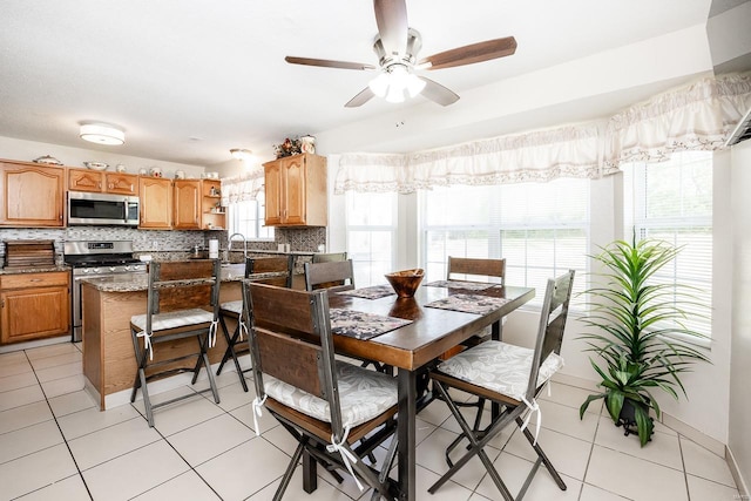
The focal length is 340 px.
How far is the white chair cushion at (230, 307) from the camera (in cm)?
284.2
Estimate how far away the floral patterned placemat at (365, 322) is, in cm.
143.9
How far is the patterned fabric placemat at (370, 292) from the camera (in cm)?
217.6
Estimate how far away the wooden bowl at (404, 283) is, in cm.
198.7
